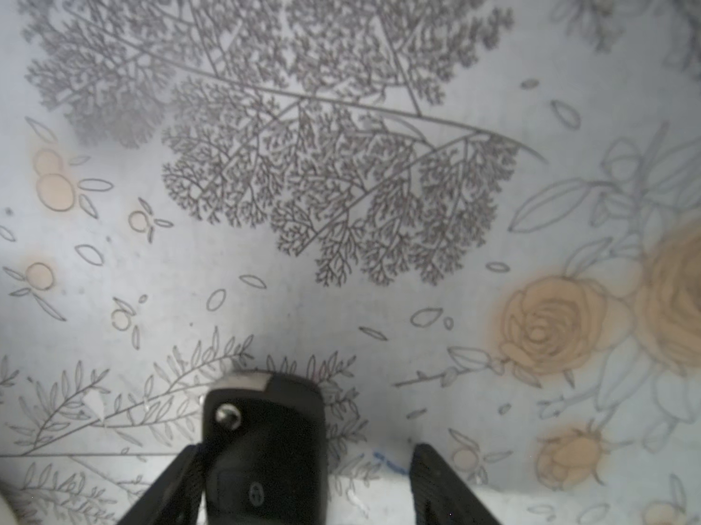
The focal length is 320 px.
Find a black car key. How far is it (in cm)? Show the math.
Pixel: (262, 421)
Endpoints: (206, 469), (326, 466)
Size in pixels = √((326 − 206)² + (469 − 466)²) = 120 px
Physical size ≈ 3.4 cm
Depth = focal length × physical size / size in pixels = 320 × 3.4 / 120 = 9.1 cm
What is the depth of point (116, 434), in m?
0.102
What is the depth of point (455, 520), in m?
0.069
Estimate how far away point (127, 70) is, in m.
0.082
